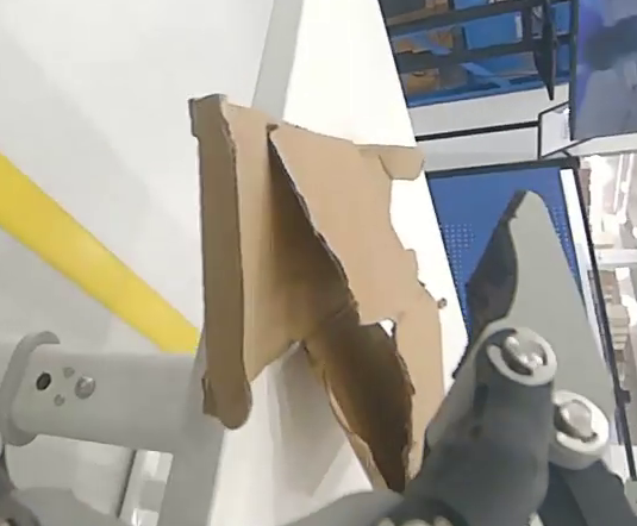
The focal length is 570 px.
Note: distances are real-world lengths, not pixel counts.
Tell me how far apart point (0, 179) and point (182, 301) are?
23.02 inches

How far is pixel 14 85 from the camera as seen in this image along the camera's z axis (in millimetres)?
811

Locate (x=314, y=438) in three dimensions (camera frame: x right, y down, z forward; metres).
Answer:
(-0.002, 0.061, 0.217)

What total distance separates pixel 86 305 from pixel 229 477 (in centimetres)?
90.2

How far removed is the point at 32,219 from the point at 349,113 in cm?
73.0

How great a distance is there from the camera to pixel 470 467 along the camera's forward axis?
7.6cm

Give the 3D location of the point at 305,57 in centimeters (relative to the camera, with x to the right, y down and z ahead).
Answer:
(-0.4, -8.5, 23.3)

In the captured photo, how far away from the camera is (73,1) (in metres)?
0.944

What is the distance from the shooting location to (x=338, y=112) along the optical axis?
10.87 inches

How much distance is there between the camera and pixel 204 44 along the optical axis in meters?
1.462

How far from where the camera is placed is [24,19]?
82.8 cm

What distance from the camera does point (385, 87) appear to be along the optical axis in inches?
15.50

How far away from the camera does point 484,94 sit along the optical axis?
3.546 metres

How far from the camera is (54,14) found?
2.950 feet

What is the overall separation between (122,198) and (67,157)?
0.173 meters

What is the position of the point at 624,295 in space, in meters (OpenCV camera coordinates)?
(2.997, 0.293, 6.295)

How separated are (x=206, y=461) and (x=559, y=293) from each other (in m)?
0.098
